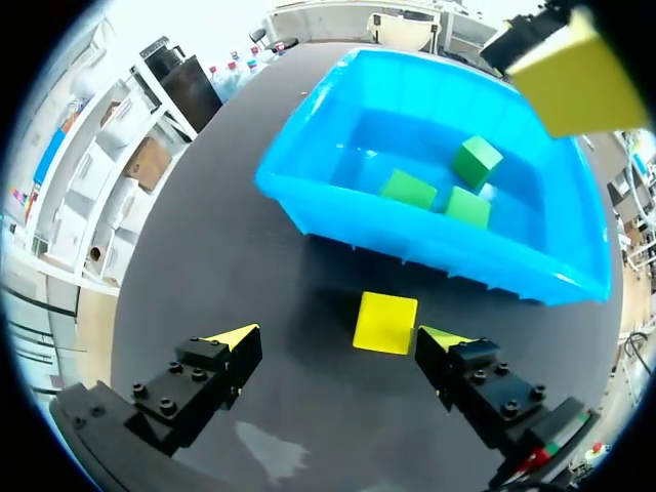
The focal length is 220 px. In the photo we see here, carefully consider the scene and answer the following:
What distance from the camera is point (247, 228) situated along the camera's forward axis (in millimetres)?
166

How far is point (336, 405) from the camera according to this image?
11.9 centimetres

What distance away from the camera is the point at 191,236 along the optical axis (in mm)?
172

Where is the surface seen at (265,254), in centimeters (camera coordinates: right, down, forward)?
(-5.4, 0.3, 15.7)

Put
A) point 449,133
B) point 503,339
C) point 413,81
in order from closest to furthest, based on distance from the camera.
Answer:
point 503,339
point 413,81
point 449,133

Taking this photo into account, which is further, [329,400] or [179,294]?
[179,294]

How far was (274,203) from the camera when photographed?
0.170m

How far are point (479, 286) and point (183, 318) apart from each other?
0.242 m

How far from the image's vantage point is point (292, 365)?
130mm

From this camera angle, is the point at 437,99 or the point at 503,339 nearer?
the point at 503,339

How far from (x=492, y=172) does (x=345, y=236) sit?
14.3 centimetres

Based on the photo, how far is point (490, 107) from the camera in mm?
127

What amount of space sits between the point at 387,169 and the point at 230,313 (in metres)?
0.167

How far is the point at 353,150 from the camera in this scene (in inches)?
6.69

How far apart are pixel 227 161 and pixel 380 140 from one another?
0.158 meters

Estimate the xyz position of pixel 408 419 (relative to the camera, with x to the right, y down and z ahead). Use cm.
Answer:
(4.9, 11.7, 10.9)

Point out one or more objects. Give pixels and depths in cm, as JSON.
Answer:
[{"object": "yellow cube", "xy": [386, 323], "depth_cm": 10.5}]

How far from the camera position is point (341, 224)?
0.115 metres
